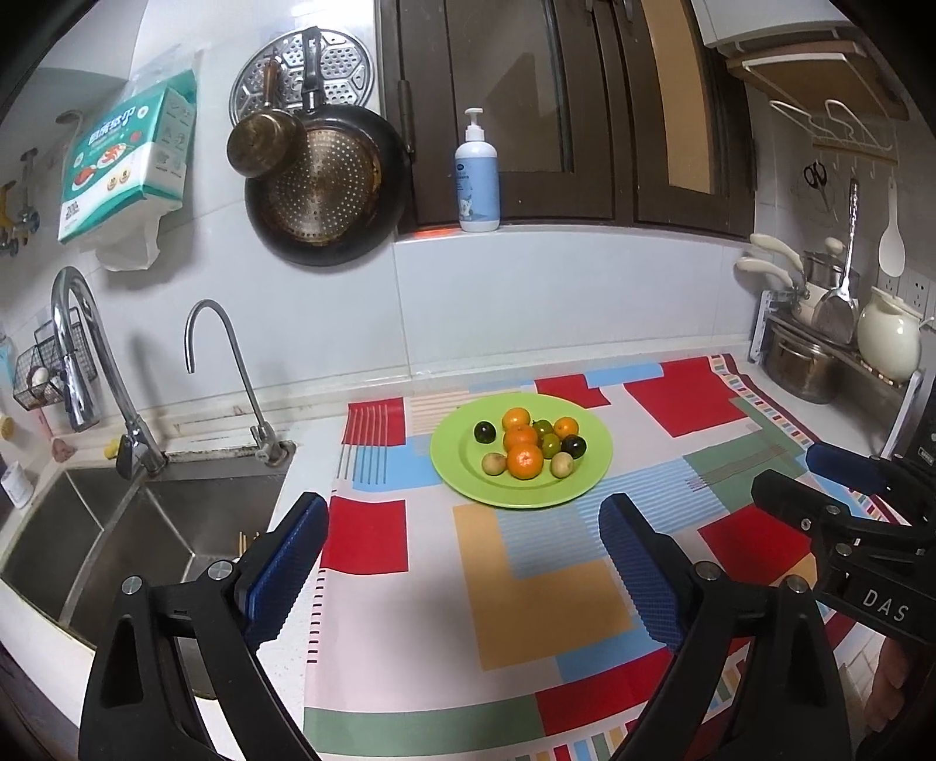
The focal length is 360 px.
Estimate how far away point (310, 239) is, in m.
0.39
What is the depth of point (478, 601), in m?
0.27
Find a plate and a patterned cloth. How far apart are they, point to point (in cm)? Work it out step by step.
Plate: at (591, 462), depth ≈ 38.9 cm
Patterned cloth: at (526, 603), depth ≈ 26.1 cm
Difference across the image ≈ 13.5 cm
Depth difference = 38.9 − 26.1 = 12.8 cm
Straight-line distance = √(difference across the image² + depth difference²) = √(13.5² + 12.8²) = 18.6 cm
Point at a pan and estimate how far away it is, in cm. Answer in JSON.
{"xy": [326, 185], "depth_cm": 35.6}
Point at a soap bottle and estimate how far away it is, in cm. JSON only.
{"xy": [478, 174], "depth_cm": 41.7}
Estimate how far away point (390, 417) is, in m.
0.52
